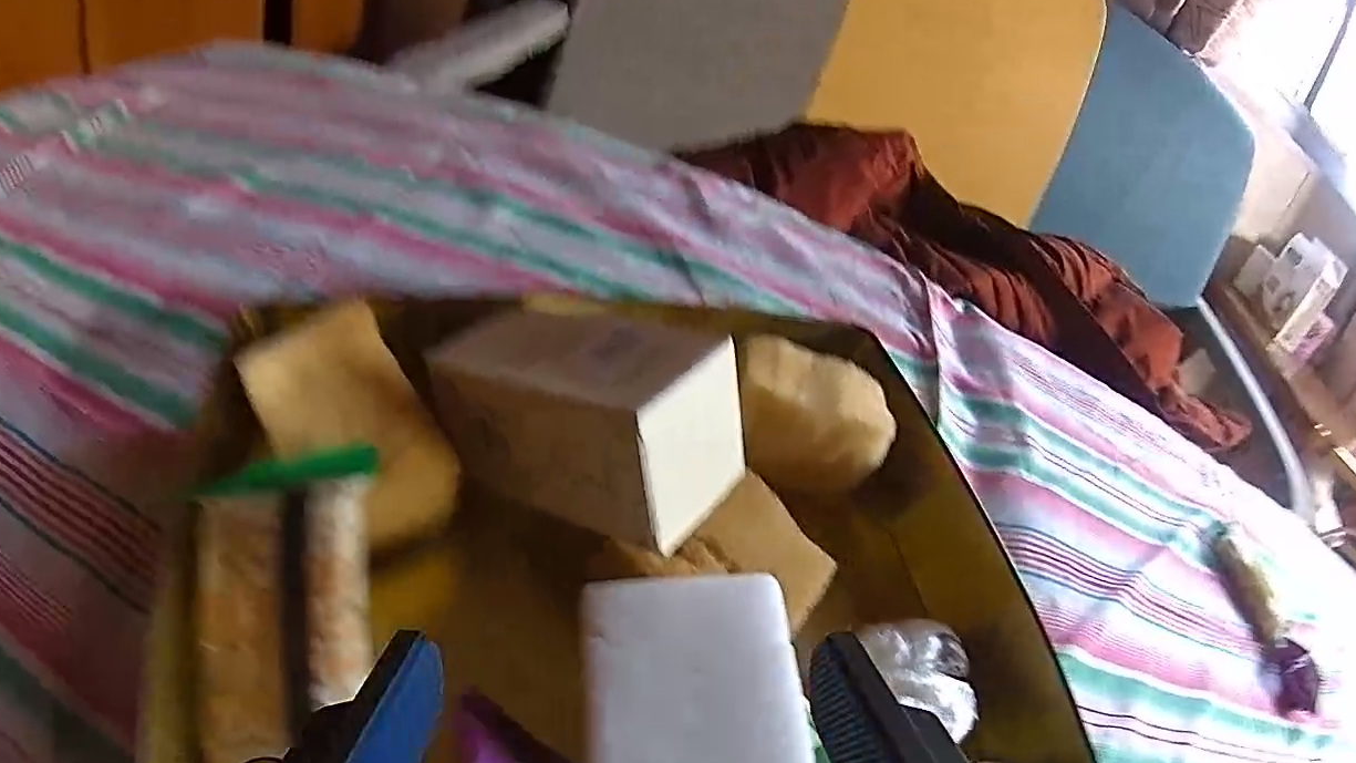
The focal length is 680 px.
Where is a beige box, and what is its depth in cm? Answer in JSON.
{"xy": [604, 421], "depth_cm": 18.6}
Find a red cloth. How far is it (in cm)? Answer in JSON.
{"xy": [1054, 291], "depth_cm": 54.0}
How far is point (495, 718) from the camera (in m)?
0.175
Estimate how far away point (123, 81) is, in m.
0.450
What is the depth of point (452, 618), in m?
0.220
